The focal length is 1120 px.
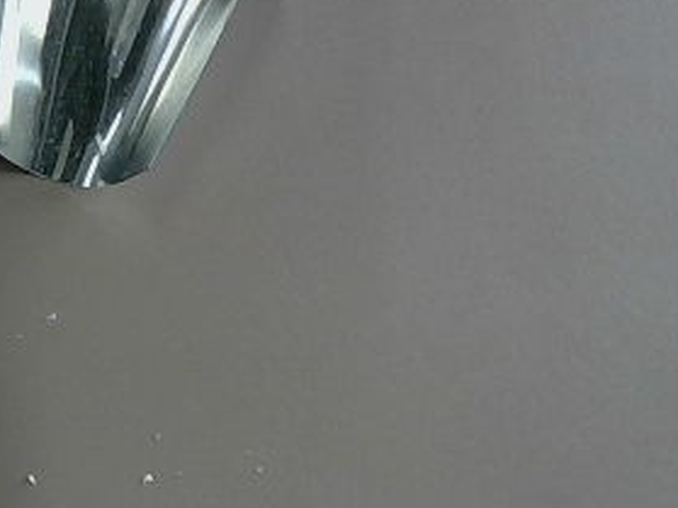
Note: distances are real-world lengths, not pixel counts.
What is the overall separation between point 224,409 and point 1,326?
0.267 ft

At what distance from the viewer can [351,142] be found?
1.288 feet

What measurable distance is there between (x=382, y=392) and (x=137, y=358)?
0.09 m

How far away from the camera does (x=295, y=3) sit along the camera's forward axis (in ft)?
1.29

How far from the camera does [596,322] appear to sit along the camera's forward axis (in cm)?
40.1

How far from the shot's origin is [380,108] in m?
0.39

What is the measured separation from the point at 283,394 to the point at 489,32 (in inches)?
5.75

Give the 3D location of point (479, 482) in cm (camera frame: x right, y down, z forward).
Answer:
(4.8, 7.8, 39.4)

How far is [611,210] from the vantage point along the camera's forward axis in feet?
1.32

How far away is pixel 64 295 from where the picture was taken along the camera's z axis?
1.244ft

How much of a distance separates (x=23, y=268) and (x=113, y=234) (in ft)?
0.11

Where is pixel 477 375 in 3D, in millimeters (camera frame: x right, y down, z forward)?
(47, 42, 395)

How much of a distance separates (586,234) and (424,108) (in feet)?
0.24

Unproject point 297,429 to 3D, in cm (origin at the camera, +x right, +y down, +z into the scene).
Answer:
(-1.4, 6.0, 38.7)

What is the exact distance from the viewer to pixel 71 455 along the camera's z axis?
0.38m

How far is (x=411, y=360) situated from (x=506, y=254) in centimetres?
5.0

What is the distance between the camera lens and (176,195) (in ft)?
1.26

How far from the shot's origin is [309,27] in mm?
393
